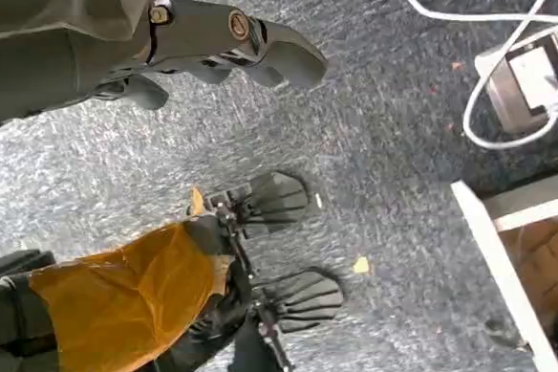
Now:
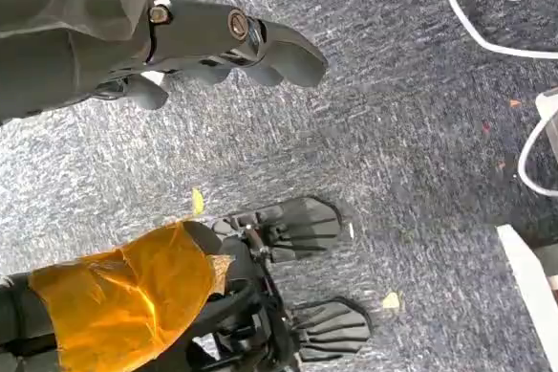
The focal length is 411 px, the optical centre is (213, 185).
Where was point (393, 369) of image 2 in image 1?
[368, 332]
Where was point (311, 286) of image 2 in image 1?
[285, 259]
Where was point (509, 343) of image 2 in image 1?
[472, 294]
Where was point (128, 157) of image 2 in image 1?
[102, 150]
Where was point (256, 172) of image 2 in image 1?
[225, 153]
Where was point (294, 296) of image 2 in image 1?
[271, 271]
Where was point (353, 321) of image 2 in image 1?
[327, 289]
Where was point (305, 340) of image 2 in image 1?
[283, 312]
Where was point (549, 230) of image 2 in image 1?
[498, 182]
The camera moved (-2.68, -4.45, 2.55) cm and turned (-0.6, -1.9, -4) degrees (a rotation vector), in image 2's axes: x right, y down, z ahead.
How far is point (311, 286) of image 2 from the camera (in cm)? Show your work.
Match in image 1: (285, 259)
Lens distortion: small
With the camera's turn undone = (285, 259) rotated by (0.6, 1.9, 4) degrees = (294, 260)
Shift in y = 260 - 286 = -26 px
Pixels from centre = 260 - 185 = 75 px
Depth = (focal length × move down - pixels from centre × move ahead) / shift = (411 × (-4.45) - 75 × 2.55) / (-26) = (-1828.95 - 191.25) / (-26) = -2020.2 / (-26) = 77.7 cm
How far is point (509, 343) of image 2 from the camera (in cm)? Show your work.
Match in image 1: (472, 294)
Lens distortion: too large to triangulate
Depth by eye ≈ 63.4 cm
